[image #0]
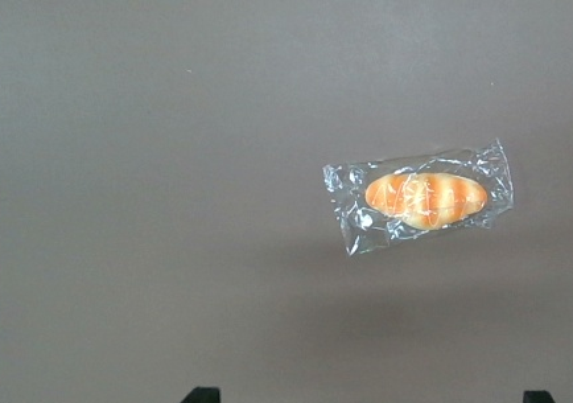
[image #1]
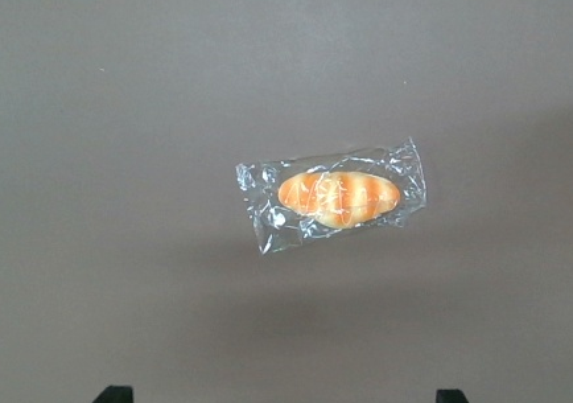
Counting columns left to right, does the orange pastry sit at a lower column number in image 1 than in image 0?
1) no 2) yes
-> 2
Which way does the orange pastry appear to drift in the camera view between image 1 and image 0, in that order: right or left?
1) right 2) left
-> 1
